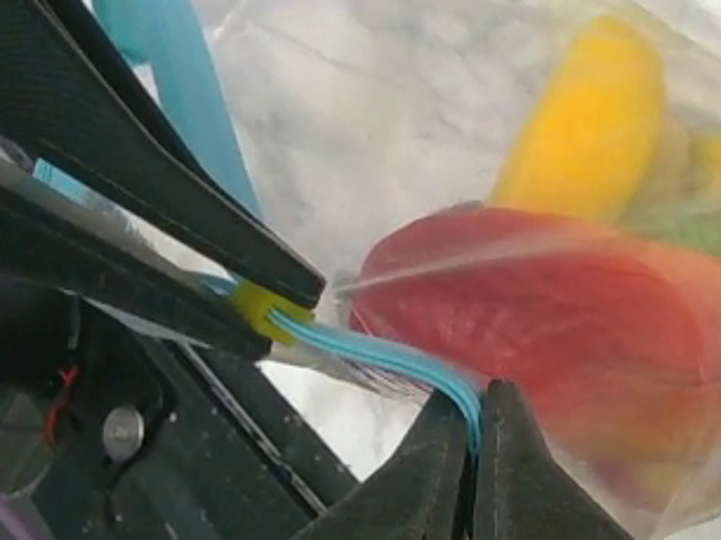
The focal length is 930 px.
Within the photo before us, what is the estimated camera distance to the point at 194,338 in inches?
6.07

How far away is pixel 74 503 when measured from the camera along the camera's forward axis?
0.539 meters

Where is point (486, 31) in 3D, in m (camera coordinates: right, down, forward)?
(0.060, -0.112, 0.433)

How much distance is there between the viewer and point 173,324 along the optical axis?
0.150 m

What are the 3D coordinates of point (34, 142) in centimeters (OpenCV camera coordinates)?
(-4.1, -1.6, 12.8)

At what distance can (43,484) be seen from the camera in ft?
1.828

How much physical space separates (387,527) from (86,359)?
48.8 cm

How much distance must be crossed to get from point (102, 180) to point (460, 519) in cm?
7.3

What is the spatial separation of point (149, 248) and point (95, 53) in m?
0.043

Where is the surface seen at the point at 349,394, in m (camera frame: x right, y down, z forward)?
(-0.004, 0.059, 0.443)

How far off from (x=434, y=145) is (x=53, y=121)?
31.5 centimetres

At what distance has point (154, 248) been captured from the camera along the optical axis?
15.4 cm

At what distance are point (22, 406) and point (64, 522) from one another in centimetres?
8.0

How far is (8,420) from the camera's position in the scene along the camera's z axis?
587 mm

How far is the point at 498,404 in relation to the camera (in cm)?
13.0

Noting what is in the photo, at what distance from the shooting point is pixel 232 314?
15.6 cm

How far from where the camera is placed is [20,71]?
0.408 ft
